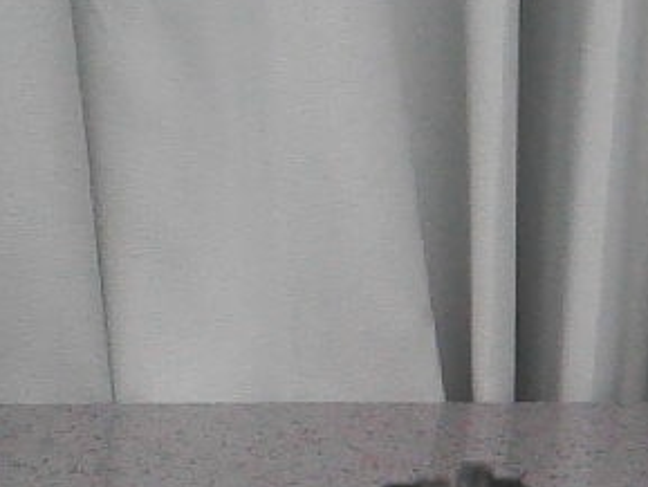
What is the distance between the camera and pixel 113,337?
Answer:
64.6 cm.
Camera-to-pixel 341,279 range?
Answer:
63.5 cm.
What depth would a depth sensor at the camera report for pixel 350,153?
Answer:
62.2 cm.
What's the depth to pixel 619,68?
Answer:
63.2 cm.
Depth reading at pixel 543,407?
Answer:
63.4 cm.
